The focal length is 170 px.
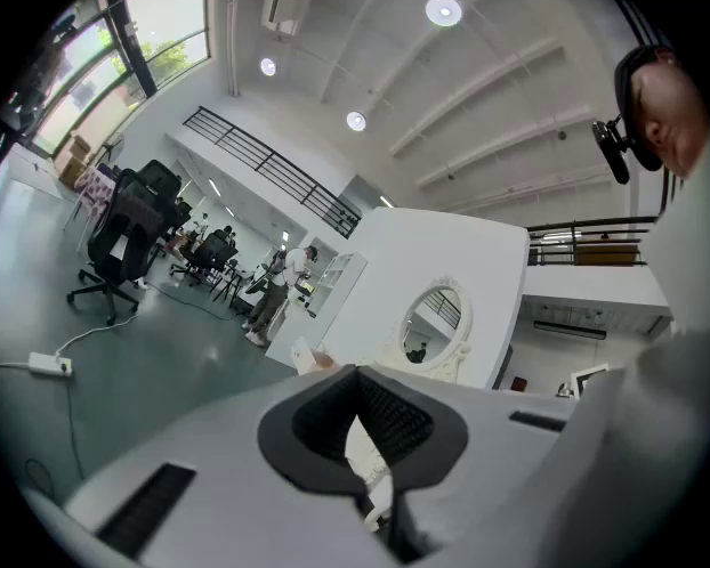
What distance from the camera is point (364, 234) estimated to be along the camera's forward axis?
3.653 m

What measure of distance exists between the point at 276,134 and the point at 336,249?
3.858 m

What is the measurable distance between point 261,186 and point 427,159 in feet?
17.032

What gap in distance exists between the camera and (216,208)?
5.736 m

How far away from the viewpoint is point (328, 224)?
4.442 metres

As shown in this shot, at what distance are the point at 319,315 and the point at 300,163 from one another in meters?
4.367

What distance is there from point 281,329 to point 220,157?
4556 millimetres

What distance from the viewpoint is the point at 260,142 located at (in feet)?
11.512

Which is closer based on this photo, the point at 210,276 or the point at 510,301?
the point at 510,301

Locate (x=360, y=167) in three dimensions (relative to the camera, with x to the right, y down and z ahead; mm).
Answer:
(159, -3765, 4889)

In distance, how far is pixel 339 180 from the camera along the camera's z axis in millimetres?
4712

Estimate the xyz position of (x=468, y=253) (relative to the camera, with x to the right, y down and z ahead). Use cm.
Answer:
(88.7, -23.5, 118.9)

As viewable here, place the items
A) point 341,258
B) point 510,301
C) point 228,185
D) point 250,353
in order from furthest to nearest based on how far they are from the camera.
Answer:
point 228,185 → point 341,258 → point 250,353 → point 510,301

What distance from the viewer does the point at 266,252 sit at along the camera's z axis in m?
6.887

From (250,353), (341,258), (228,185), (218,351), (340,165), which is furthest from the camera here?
(340,165)

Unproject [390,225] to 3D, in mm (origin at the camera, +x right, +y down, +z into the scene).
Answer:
(607, -996, 2784)

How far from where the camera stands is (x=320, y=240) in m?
4.377

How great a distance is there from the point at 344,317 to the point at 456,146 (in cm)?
578.8

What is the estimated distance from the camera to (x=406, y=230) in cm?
222.5

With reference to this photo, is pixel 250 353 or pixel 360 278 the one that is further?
pixel 360 278

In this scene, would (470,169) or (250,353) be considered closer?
(250,353)

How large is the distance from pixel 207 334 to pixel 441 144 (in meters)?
6.928

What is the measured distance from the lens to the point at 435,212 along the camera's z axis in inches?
74.62
